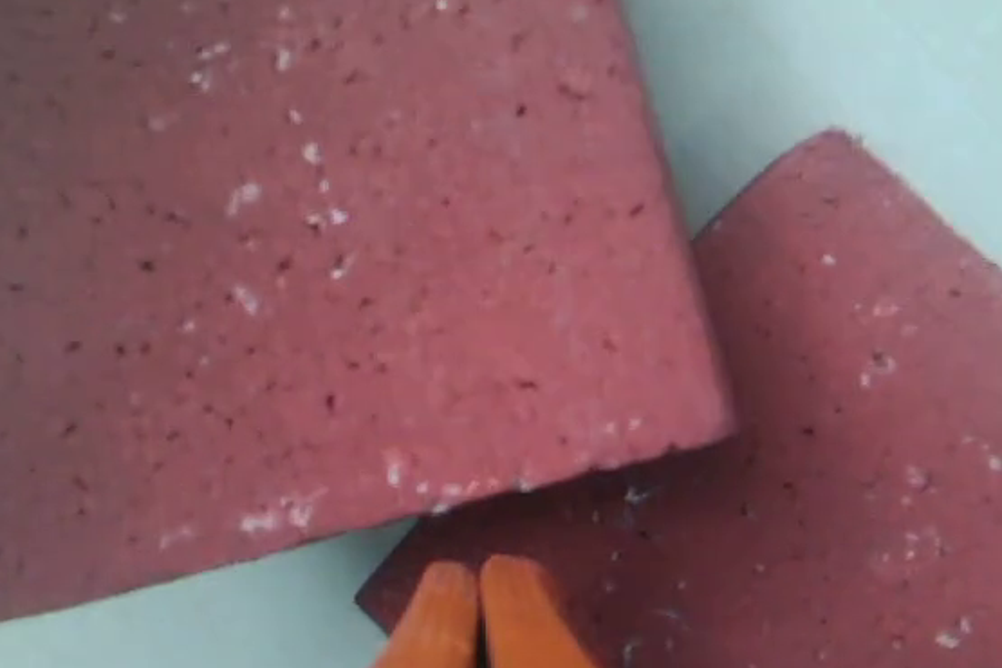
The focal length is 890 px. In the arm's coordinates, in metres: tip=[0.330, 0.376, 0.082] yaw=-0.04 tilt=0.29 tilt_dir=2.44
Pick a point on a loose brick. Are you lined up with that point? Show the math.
Loose brick: pixel (273, 266)
Where the gripper would land: (537, 523)
Gap right in the image: about -0.026 m
Gap up in the image: about 0.048 m
Image right, in the arm's axes = (cos(yaw), sin(yaw)) = (cos(-0.04), sin(-0.04)) = (0.999, -0.040)
Image up, in the arm's axes = (-sin(yaw), cos(yaw)) = (0.040, 0.999)
Move = gap right * image right + gap up * image up = -0.026 * (0.999, -0.040) + 0.048 * (0.040, 0.999) = (-0.024, 0.049) m
Target = tip + move = (0.330, 0.376) + (-0.024, 0.049) = (0.306, 0.425) m
Length of the move = sqrt((-0.024)^2 + 0.049^2) = 0.055 m
Lined up (within 0.02 m)? 0.055 >= 0.02, so no
